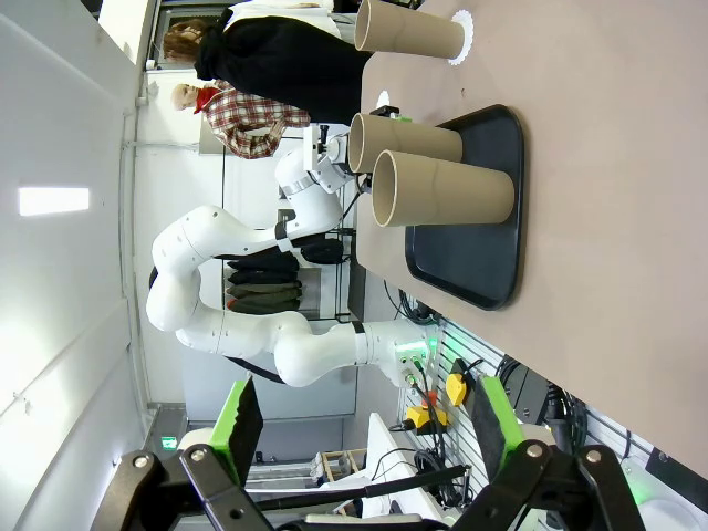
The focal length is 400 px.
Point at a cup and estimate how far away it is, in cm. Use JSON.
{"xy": [416, 190], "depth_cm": 40.7}
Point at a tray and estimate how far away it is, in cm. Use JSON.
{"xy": [468, 260], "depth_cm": 56.3}
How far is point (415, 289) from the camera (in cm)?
75.5
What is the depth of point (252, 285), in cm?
392.1
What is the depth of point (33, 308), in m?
2.01
